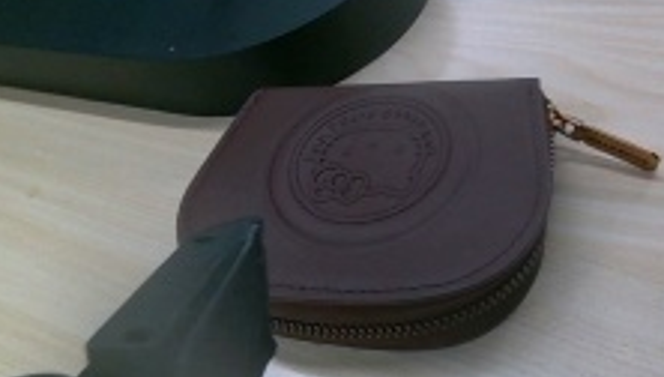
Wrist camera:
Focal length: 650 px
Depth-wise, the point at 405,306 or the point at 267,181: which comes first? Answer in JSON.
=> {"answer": "point at 405,306"}
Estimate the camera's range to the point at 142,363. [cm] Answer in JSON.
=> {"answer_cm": 7.0}
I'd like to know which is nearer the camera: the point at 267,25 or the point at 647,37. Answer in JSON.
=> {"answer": "point at 647,37"}
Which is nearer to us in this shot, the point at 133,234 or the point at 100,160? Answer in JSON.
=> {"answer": "point at 133,234"}
